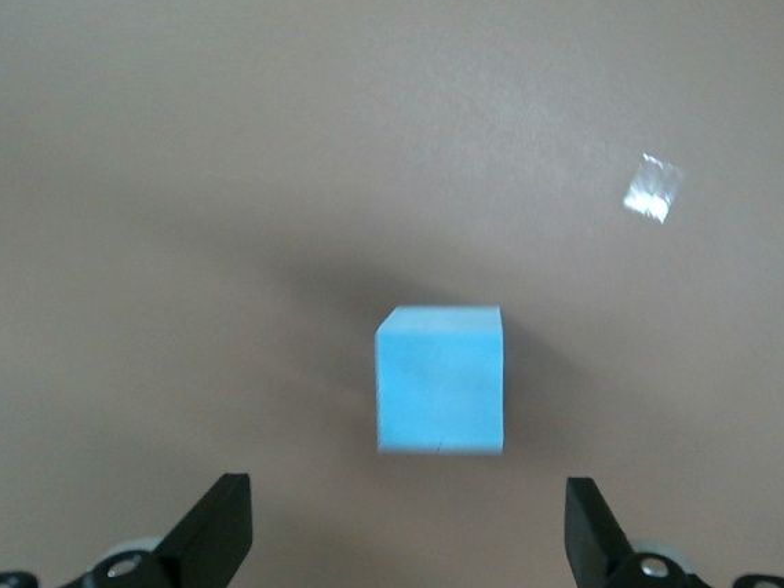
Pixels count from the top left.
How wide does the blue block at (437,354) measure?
~6.1 centimeters
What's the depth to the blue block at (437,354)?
~26.0 centimeters
